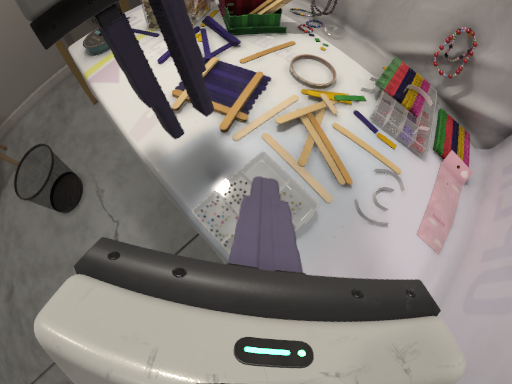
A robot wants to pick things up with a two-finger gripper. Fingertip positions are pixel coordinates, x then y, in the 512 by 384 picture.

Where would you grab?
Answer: [[285, 62], [340, 82]]

